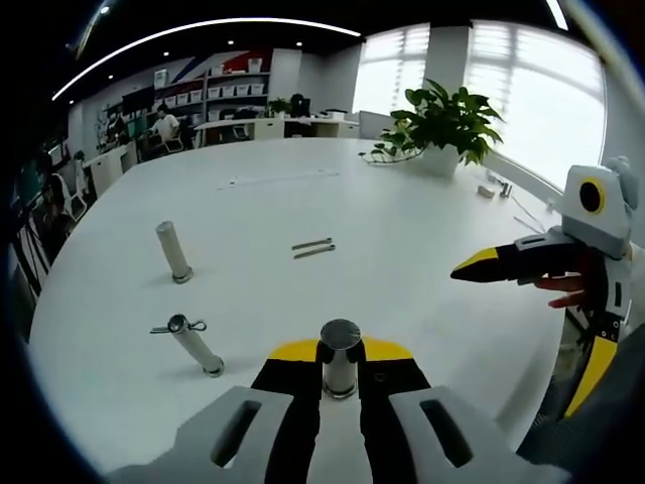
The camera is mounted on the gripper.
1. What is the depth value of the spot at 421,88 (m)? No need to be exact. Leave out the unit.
2.15
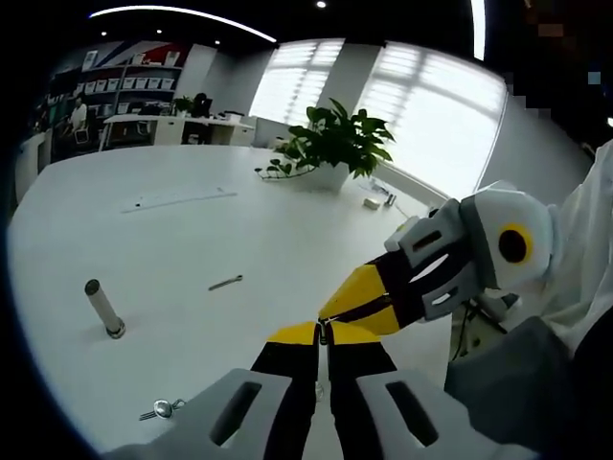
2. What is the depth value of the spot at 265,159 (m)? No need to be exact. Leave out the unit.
0.92
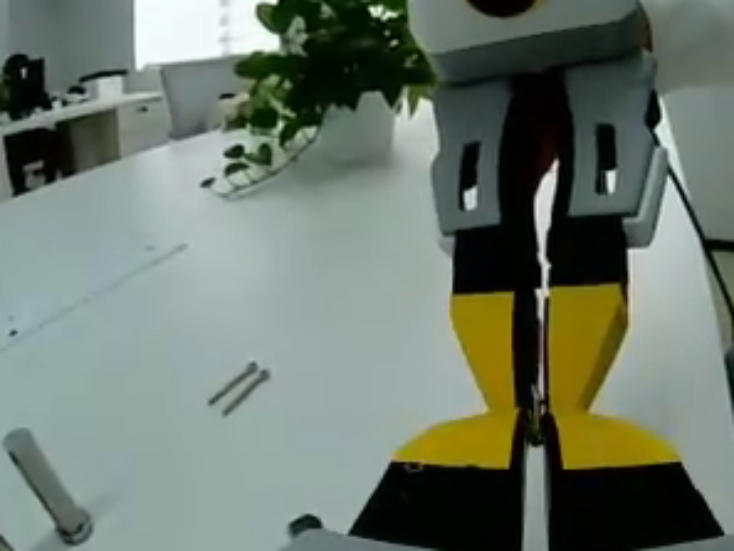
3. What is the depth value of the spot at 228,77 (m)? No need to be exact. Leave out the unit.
1.76
